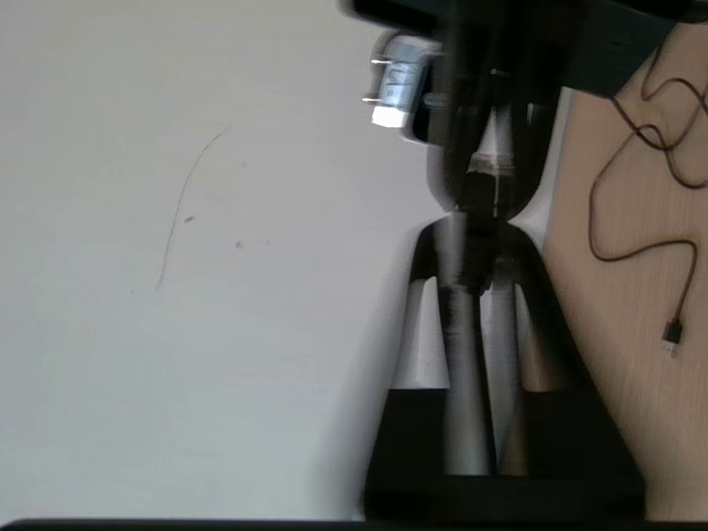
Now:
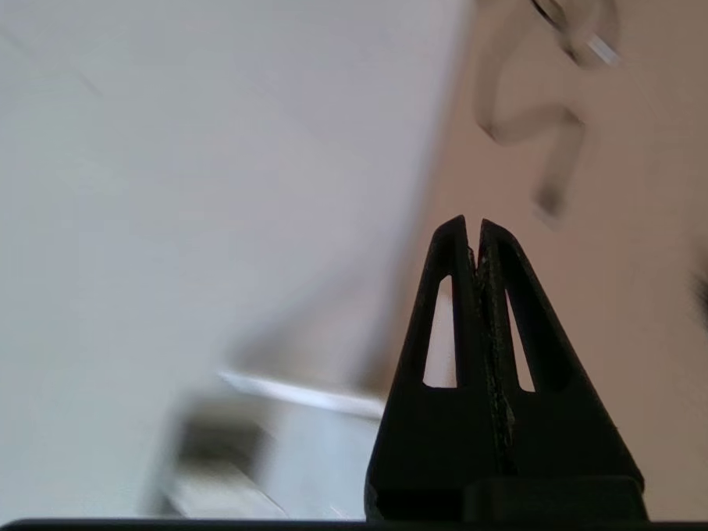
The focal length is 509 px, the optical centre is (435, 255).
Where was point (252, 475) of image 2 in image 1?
out of view
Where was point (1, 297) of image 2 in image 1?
[180, 461]
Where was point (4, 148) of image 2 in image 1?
[191, 327]
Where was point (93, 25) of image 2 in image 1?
[262, 215]
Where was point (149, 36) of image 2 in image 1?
[305, 218]
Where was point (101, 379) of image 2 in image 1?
out of view
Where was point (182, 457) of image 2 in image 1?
out of view
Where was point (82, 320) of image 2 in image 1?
[242, 481]
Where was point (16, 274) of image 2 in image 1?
[192, 439]
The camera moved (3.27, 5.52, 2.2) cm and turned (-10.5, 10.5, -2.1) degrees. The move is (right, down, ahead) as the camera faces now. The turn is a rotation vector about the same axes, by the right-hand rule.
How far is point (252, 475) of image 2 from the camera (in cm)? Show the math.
Match in image 1: out of view, so can't triangulate
Depth ≈ 48.0 cm
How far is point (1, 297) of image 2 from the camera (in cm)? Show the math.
Match in image 1: (180, 461)
Lens distortion: too large to triangulate
Depth ≈ 37.0 cm
